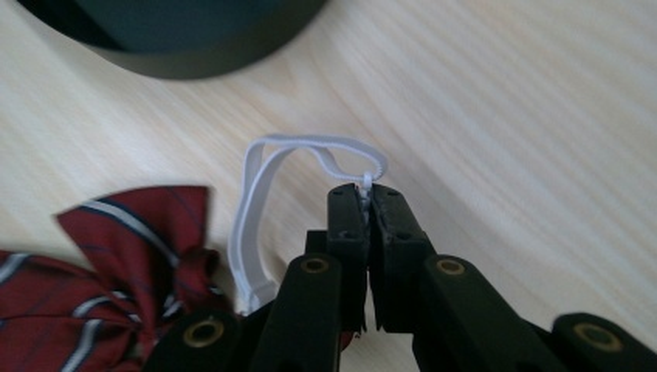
The distance between the camera and the point at (x=501, y=126) comes out to 15 cm.
The z-distance from the camera to the point at (x=172, y=222) is 14 cm.
The point at (x=323, y=106) has a depth from the camera of 15 cm.
From the lens, the point at (x=532, y=223) is about 14 cm away.
The distance from the camera to the point at (x=357, y=137) is 15 cm.
